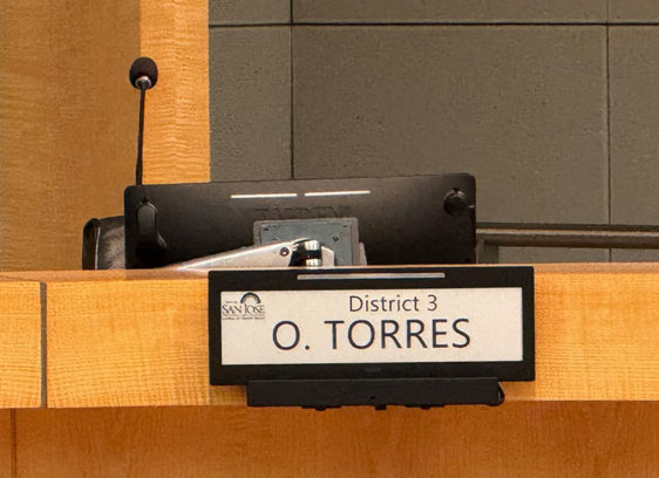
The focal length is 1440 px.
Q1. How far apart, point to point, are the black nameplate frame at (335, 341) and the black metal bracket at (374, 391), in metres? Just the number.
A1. 0.08

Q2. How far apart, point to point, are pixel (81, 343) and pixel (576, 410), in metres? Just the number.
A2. 0.80

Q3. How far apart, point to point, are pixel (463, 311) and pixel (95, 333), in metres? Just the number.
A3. 0.50

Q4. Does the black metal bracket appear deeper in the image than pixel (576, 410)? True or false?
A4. false

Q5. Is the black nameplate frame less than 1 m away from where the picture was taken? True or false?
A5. false

